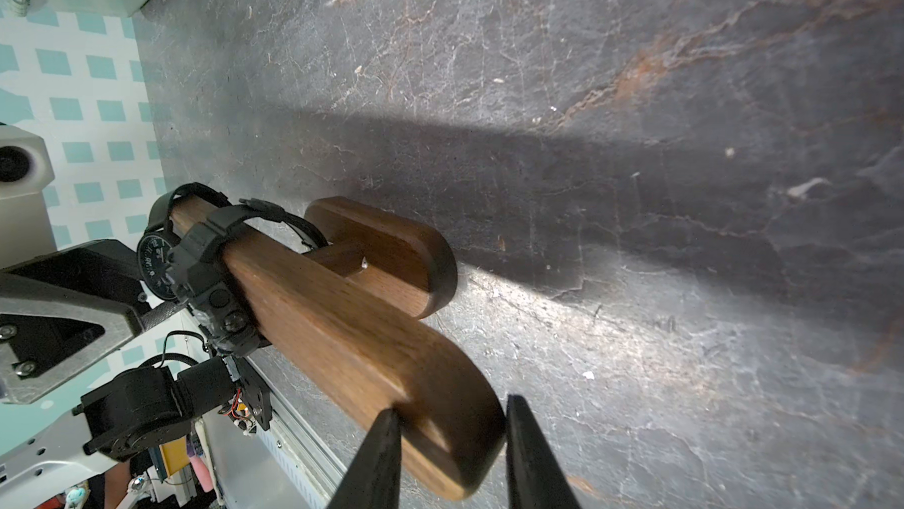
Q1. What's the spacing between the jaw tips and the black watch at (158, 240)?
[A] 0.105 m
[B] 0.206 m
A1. B

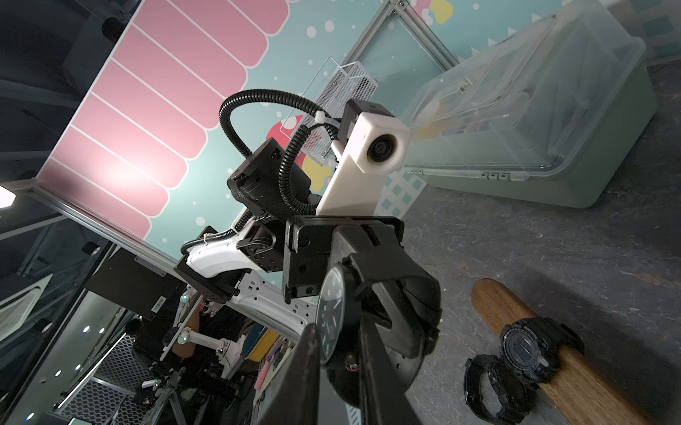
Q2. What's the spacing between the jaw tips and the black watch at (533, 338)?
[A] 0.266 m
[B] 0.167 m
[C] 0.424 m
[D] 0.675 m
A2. A

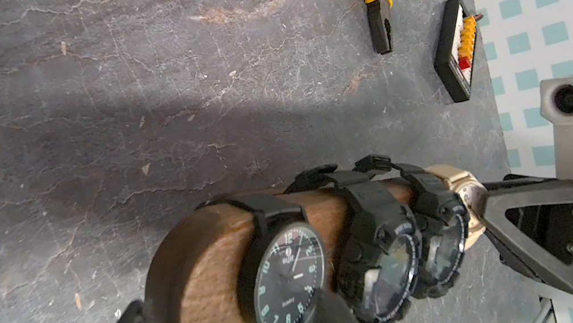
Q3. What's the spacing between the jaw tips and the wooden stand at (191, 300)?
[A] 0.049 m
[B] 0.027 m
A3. B

